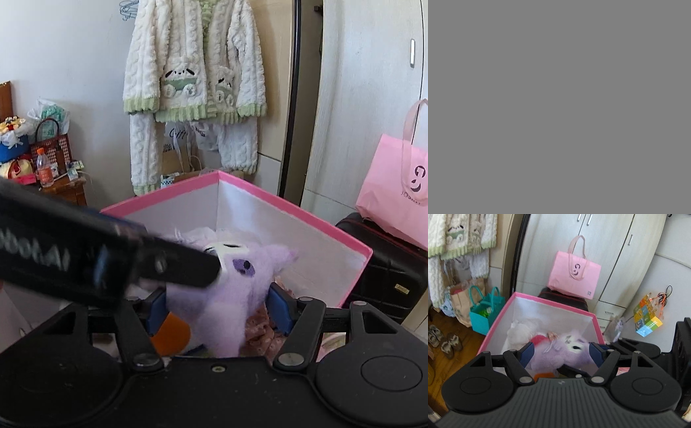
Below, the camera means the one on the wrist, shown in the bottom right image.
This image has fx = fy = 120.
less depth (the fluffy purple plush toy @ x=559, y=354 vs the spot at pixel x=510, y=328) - The fluffy purple plush toy @ x=559, y=354
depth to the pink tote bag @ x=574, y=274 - 77 centimeters
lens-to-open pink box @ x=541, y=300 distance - 28 centimeters
